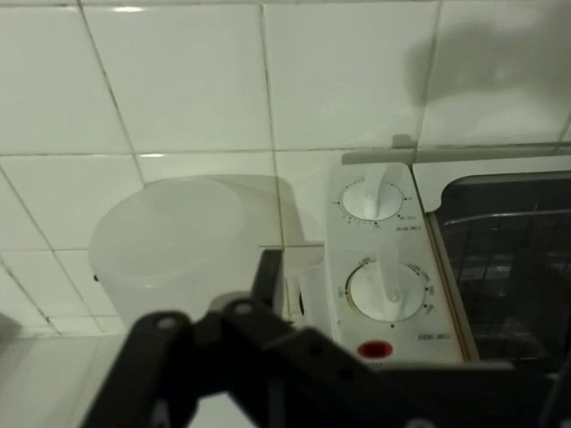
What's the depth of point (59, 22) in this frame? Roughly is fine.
About 29 cm.

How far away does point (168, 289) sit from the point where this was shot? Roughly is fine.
Looks like 30 cm.

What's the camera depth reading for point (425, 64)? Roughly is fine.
About 30 cm.

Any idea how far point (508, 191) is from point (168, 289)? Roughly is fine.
That's roughly 25 cm.

